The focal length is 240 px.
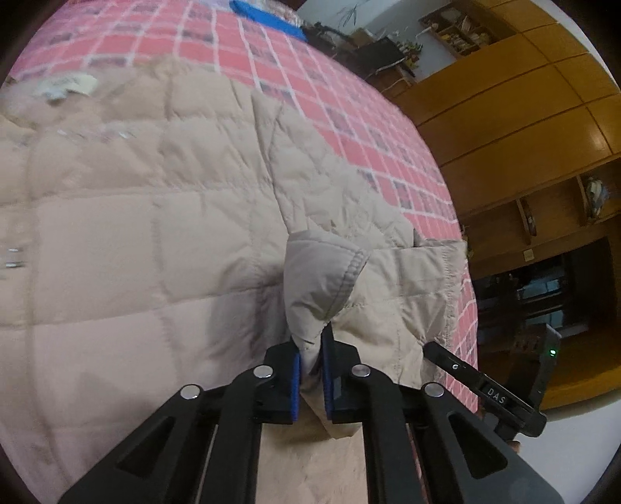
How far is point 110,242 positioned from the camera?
0.289 feet

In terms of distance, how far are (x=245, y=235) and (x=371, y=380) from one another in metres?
0.107

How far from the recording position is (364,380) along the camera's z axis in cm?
7.5

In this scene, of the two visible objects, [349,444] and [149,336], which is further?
[349,444]

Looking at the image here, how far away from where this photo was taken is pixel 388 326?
188mm

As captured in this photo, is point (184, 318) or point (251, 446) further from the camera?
point (184, 318)

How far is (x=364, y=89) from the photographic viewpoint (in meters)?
0.375

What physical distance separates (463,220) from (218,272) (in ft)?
4.643

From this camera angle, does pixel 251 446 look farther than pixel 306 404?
No

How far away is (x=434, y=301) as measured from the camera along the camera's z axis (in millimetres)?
216

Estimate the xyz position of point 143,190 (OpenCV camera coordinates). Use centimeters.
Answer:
(-9.3, -4.1, 10.4)

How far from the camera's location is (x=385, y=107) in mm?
424

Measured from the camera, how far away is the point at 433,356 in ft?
0.731

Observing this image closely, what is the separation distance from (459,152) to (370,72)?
92.7 cm

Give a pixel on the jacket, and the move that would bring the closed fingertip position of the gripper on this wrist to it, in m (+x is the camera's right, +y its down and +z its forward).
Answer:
(155, 232), offset (-0.082, -0.052, -0.025)

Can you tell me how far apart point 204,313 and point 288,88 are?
241mm

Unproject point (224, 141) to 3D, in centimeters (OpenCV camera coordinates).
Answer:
(-6.0, -8.6, 14.4)

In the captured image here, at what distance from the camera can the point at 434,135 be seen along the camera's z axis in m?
1.172
